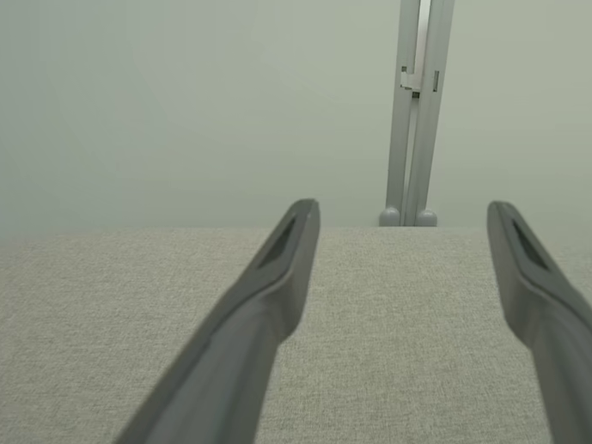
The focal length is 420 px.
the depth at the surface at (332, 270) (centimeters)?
About 38.9 centimeters.
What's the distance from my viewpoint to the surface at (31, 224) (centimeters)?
About 84.3 centimeters.
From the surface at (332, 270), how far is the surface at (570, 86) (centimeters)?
About 59.9 centimeters.
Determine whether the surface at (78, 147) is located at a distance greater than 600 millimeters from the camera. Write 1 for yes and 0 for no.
1
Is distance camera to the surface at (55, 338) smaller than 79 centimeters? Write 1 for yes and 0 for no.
1
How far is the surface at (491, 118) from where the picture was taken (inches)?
About 27.3 inches.
